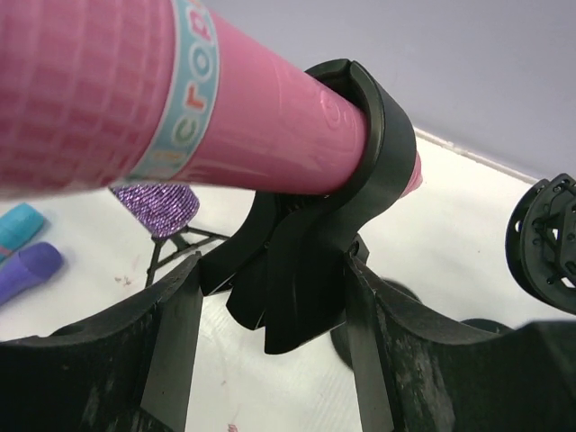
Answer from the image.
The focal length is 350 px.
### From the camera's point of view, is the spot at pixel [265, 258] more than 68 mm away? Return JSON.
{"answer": true}

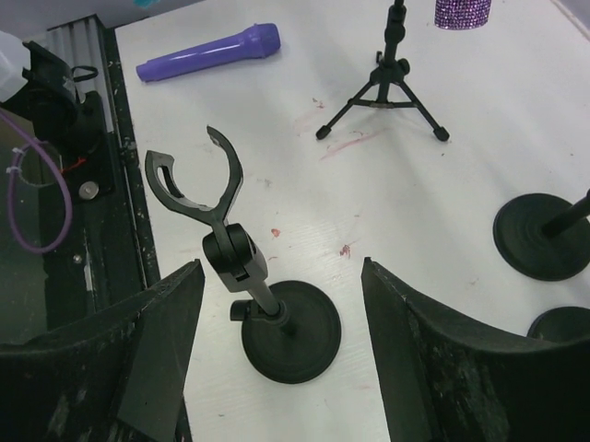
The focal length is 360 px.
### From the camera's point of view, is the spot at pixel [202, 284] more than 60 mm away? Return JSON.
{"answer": true}

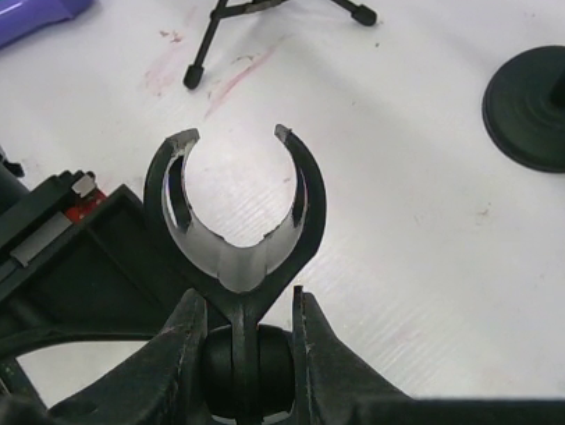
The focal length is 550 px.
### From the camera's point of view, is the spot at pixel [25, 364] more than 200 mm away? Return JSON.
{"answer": true}

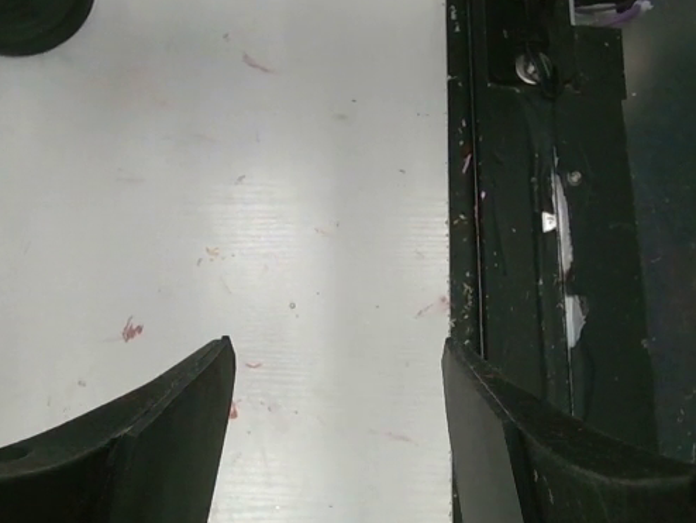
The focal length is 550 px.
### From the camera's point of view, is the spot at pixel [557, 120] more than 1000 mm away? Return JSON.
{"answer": false}

